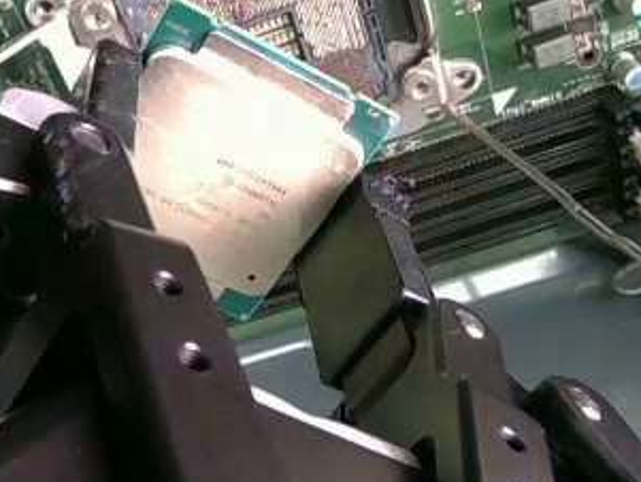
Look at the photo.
Work out how far the cpu at pixel [248, 148] is from the spot at pixel [412, 97].
A. 8.8 cm
B. 4.1 cm
-> A
In this picture, how far from the camera is the spot at pixel [203, 171]?
A. 36.1 cm
B. 57.1 cm
C. 22.8 cm
D. 14.4 cm
-> D
Need to know the nearer one: the cpu at pixel [248, 148] or the spot at pixel [435, 11].
A. the spot at pixel [435, 11]
B. the cpu at pixel [248, 148]
-> B
distance the spot at pixel [248, 419] and the spot at pixel [639, 137]
A. 18.1 cm
B. 9.1 cm
-> A
